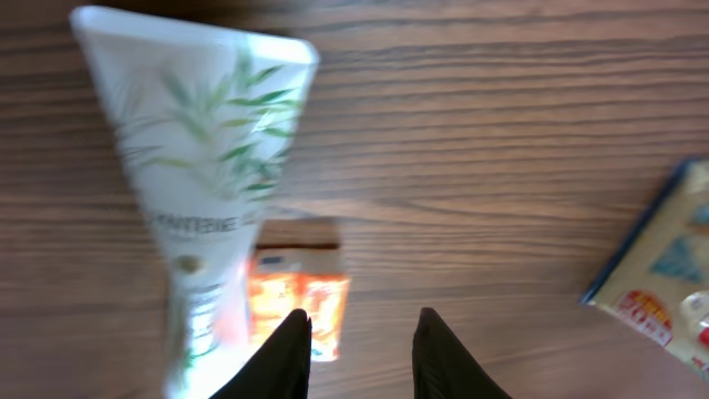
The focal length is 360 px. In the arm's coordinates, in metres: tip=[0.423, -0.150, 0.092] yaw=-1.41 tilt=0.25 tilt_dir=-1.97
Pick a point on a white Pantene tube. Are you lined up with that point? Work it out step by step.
White Pantene tube: at (203, 84)
Where the gripper would land: (312, 159)
Gap right in the picture ≈ -0.038 m
Gap up in the picture ≈ 0.046 m
Picture right, in the arm's axes = (cos(yaw), sin(yaw)) = (cos(-1.41), sin(-1.41)) = (0.160, -0.987)
Picture up, in the arm's axes = (-sin(yaw), cos(yaw)) = (0.987, 0.160)
Move = gap right · picture right + gap up · picture up = -0.038 · (0.160, -0.987) + 0.046 · (0.987, 0.160) = (0.039, 0.045) m
Target = tip + move = (0.423, -0.150) + (0.039, 0.045) = (0.462, -0.105) m
Distance to move = √(0.039² + 0.045²) = 0.060 m
Lined up (within 0.02 m)? 0.060 ≥ 0.02, so no
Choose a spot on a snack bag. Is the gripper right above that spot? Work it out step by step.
Snack bag: at (636, 284)
Where the gripper would land: (312, 159)
Gap right in the picture ≈ 0.243 m
Gap up in the picture ≈ -0.122 m
Picture right, in the arm's axes = (cos(yaw), sin(yaw)) = (cos(-1.41), sin(-1.41)) = (0.160, -0.987)
Picture up, in the arm's axes = (-sin(yaw), cos(yaw)) = (0.987, 0.160)
Move = gap right · picture right + gap up · picture up = 0.243 · (0.160, -0.987) + (-0.122) · (0.987, 0.160) = (-0.082, -0.259) m
Target = tip + move = (0.423, -0.150) + (-0.082, -0.259) = (0.341, -0.409) m
Distance to move = √((-0.082)² + (-0.259)²) = 0.272 m
Lined up (within 0.02 m)? 0.272 ≥ 0.02, so no
